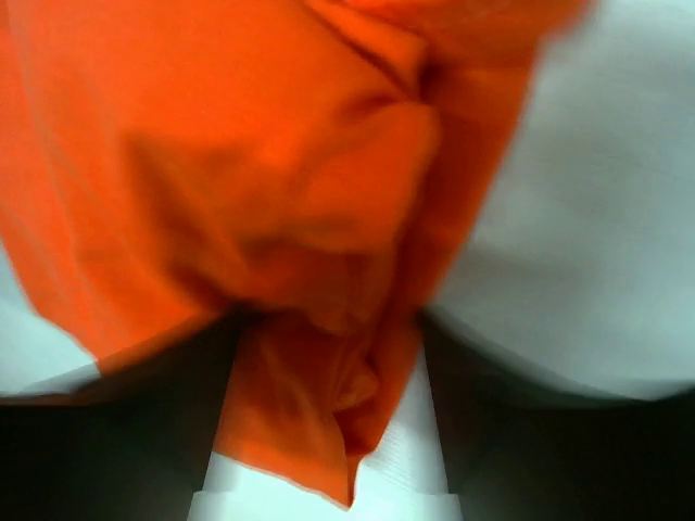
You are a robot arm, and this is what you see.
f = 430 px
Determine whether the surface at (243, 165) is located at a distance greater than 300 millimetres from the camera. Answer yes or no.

No

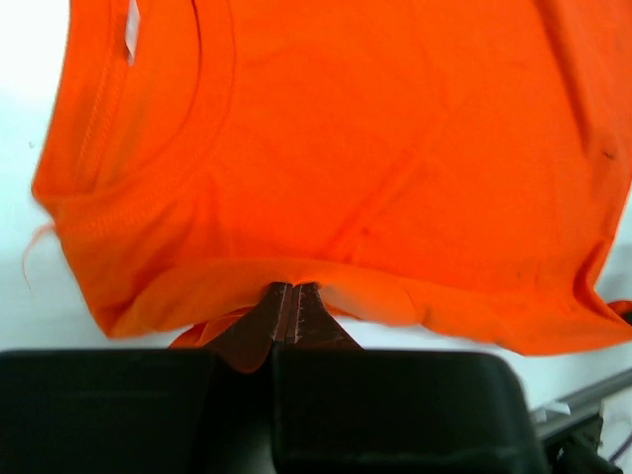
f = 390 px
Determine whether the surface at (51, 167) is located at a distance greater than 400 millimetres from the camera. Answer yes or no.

No

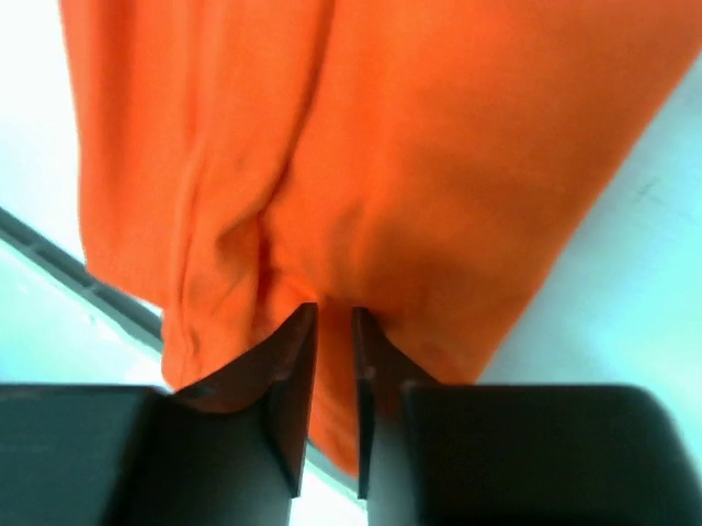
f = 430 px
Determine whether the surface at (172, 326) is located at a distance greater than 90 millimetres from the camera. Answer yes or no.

Yes

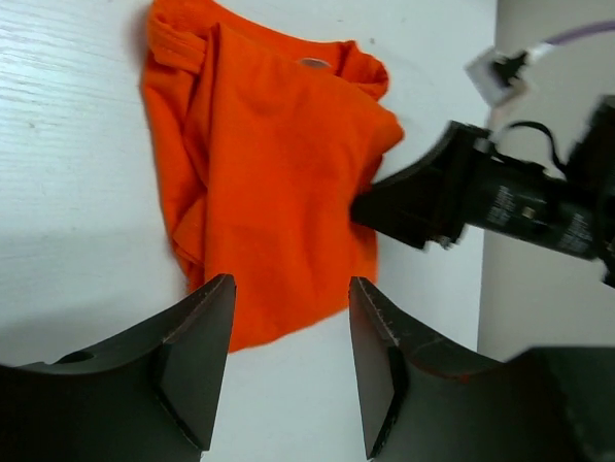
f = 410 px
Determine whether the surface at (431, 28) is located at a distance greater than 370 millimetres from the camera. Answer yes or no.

Yes

